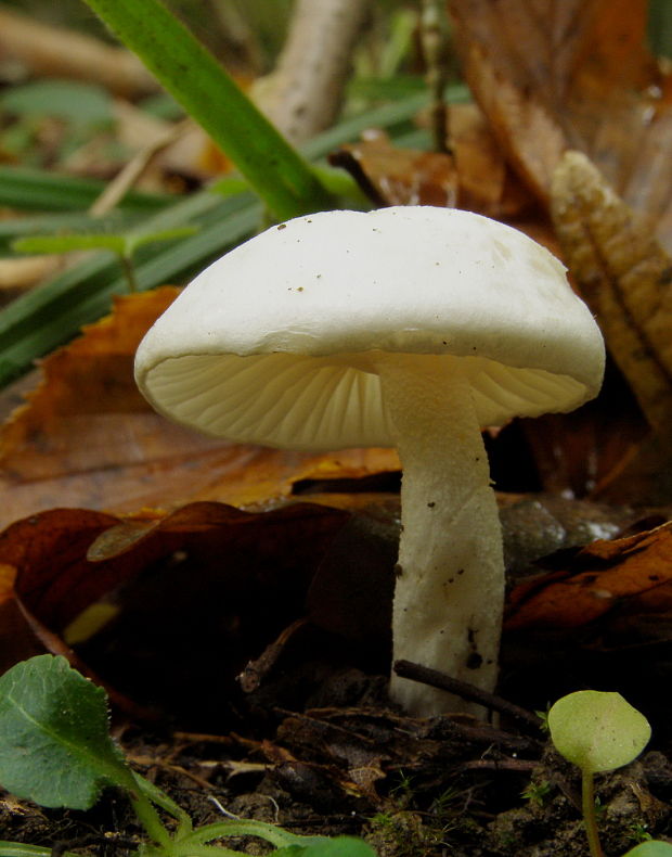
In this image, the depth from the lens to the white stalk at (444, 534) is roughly 13.0 cm.
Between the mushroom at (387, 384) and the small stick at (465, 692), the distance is 3.2 cm.
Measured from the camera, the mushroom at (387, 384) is 13.3 cm away.
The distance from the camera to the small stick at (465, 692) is 12.4 cm.
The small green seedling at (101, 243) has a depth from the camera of 17.5 cm.
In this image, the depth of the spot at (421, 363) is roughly 13.0 cm.
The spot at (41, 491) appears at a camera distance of 16.6 cm.
